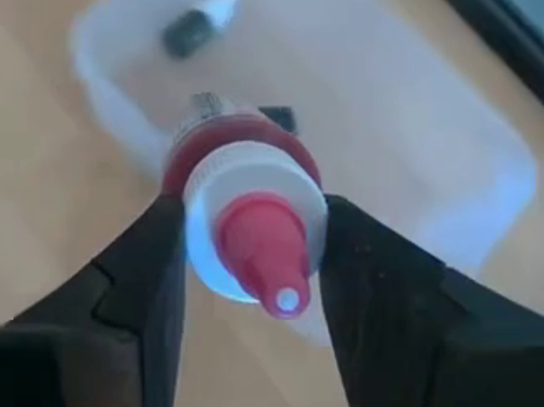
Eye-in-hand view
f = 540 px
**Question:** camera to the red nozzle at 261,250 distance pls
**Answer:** Roughly 85 mm.

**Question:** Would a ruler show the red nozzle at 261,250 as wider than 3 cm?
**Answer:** no

